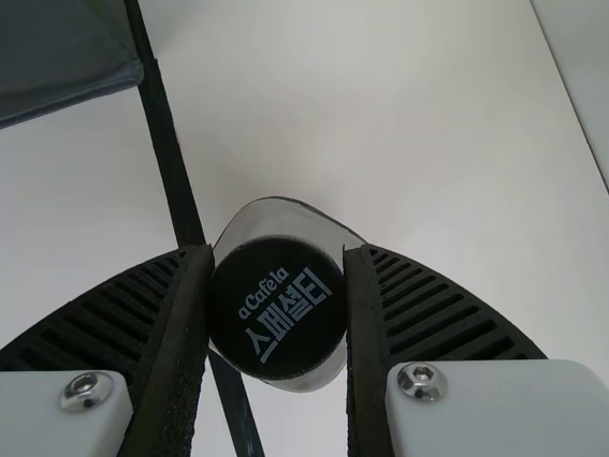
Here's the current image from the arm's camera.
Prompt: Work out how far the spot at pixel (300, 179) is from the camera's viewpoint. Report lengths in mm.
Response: 313

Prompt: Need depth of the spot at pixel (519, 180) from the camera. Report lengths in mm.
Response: 313

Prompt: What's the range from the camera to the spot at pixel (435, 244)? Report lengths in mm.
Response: 306

